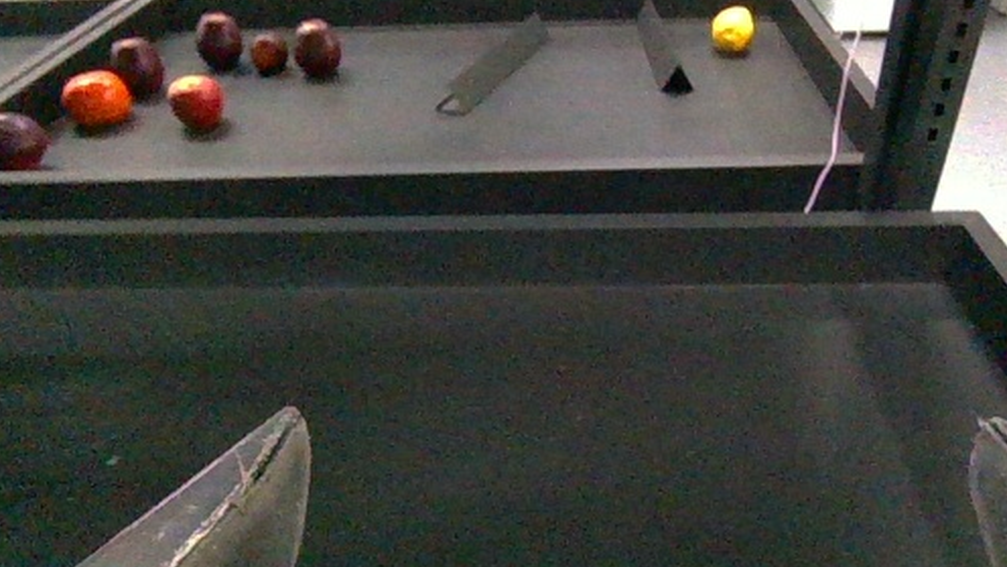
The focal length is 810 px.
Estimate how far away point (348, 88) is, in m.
1.236
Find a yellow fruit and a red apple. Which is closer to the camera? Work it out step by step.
Yellow fruit: pixel (731, 25), depth ~ 130.3 cm
Red apple: pixel (195, 96), depth ~ 109.1 cm
Depths: 109.1 < 130.3
Closer to the camera: red apple
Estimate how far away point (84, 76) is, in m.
1.103
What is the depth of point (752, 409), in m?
0.654
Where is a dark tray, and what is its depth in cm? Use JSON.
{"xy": [601, 427], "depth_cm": 64.2}
